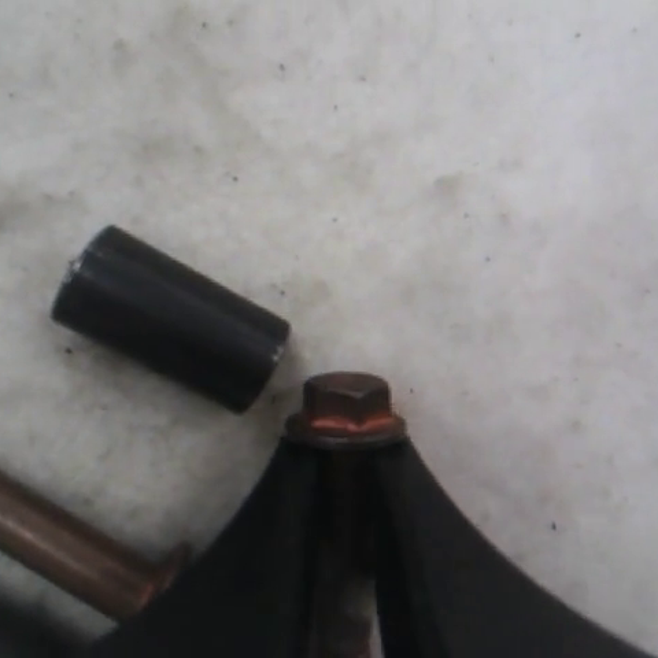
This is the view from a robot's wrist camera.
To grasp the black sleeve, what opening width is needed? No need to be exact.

Approximately 16 millimetres.

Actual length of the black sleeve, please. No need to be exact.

Approximately 33 millimetres.

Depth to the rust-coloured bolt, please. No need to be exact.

Approximately 105 millimetres.

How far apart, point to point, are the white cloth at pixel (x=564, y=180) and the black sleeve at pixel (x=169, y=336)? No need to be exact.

Approximately 80 millimetres.

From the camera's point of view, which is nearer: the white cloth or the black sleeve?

The black sleeve.

